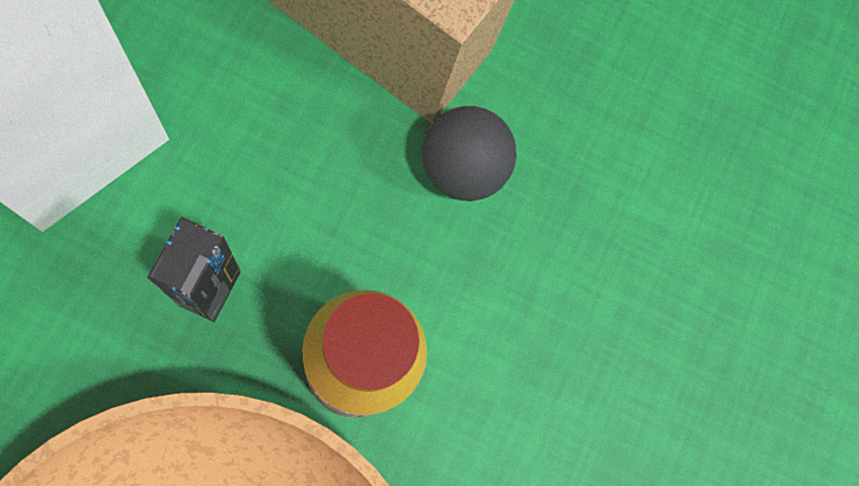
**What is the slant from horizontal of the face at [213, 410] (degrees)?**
71

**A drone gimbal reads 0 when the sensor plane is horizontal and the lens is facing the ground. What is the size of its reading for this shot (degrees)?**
15

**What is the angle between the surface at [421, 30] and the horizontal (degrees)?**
90

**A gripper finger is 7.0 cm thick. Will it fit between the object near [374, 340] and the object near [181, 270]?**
nope

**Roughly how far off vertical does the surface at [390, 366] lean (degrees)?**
90

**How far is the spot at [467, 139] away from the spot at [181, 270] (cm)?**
13.0

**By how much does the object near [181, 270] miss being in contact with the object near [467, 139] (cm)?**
9.1

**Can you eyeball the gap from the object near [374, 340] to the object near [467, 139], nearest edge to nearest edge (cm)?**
6.3

